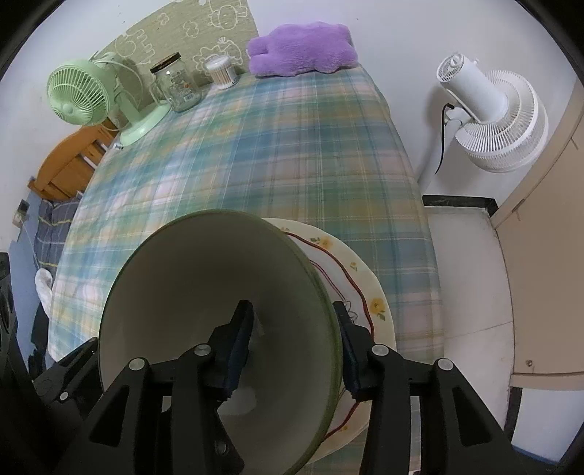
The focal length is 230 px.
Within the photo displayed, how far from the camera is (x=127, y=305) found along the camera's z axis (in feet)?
0.338

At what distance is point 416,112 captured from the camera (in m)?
0.503

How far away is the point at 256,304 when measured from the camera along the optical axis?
111 millimetres

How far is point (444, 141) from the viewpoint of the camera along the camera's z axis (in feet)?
1.343

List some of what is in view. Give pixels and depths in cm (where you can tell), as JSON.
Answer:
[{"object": "plate", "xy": [361, 292], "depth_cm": 14.5}, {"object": "white floor fan", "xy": [489, 121]}, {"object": "wooden chair", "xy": [69, 164]}]

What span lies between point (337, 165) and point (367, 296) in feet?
0.559

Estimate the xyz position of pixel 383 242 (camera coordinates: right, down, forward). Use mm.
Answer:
(91, -8, 205)

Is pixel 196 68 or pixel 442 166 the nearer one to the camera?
pixel 196 68

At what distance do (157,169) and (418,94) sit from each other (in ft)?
2.211

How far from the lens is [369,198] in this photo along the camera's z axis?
0.741ft

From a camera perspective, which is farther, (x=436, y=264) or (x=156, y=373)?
(x=436, y=264)

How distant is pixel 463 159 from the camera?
63.4cm

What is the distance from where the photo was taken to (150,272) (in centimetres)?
10.9

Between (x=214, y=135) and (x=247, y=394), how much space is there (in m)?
0.367

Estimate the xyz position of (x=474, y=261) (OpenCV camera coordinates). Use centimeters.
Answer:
(89.3, 5.2, 81.7)

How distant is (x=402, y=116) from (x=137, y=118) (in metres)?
0.755

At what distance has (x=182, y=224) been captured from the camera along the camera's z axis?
10.2 centimetres

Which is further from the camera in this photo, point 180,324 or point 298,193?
point 298,193
